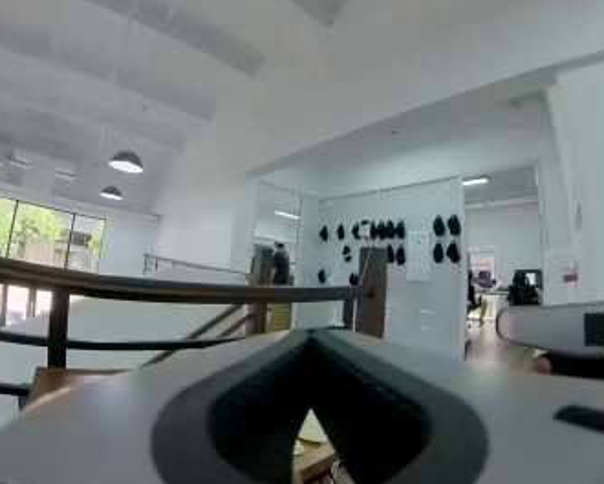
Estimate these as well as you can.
- What is the distance between the camera and the surface at 151,77?
- 3.33 meters
- Camera-to-surface at 555,182 range?
- 2.26 meters
- Estimate how far from the lens the surface at 310,98 is.
- 2.38 meters
- Say which is nearer to the lens: the surface at 79,316 or the surface at 129,156.
- The surface at 79,316
- Find the distance between the surface at 412,184 and the camera.
- 3.54 meters
- How far off is the surface at 551,285 from whoever took this picture?
- 1.70 meters
- Tell me the distance between the surface at 151,77 and the surface at 129,156.
- 1.23 meters
- In three-dimensional space, how far apart are the surface at 555,182 and the surface at 79,316?
- 4.55 meters
